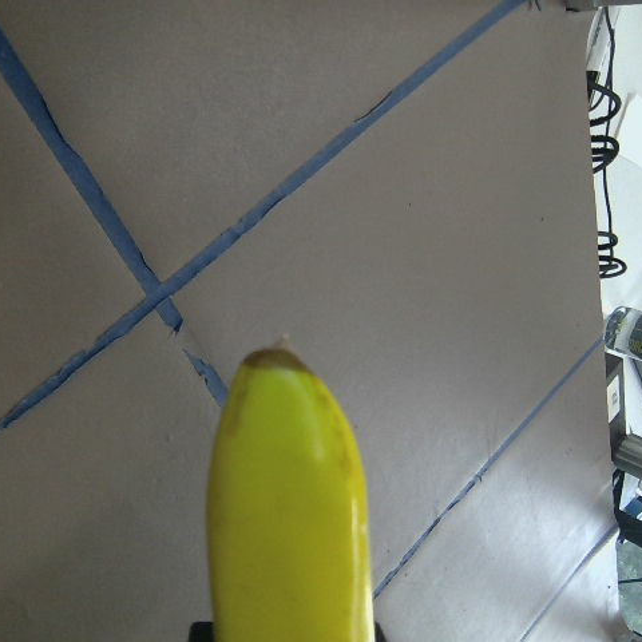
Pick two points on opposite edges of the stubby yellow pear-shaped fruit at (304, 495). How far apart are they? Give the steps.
Actual size ≈ 4.7 cm
Opposite edges: (207, 500), (366, 492)
Apparent size = √((366 - 207)² + (500 - 492)²) = 159 px
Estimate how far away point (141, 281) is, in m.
0.33
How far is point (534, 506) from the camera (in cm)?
72.2
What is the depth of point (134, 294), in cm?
32.5
